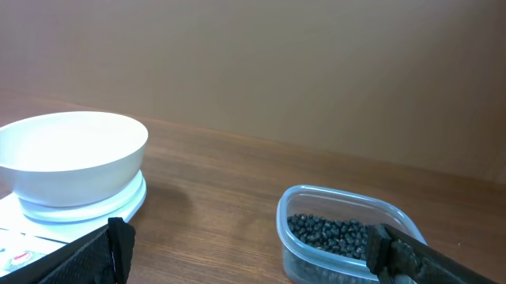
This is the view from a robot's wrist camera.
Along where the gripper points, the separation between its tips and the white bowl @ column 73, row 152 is 26.3 cm.
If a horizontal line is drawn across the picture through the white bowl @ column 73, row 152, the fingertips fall below it.
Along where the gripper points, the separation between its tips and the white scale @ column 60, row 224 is 14.9 cm.
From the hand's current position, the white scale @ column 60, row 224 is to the left.
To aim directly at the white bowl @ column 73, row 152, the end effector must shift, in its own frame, down.
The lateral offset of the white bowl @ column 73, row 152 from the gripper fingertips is 26.5 cm to the left.
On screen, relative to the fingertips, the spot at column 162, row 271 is lower.
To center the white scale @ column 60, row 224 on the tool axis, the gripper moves 21.6 cm to the left and 13.4 cm down.
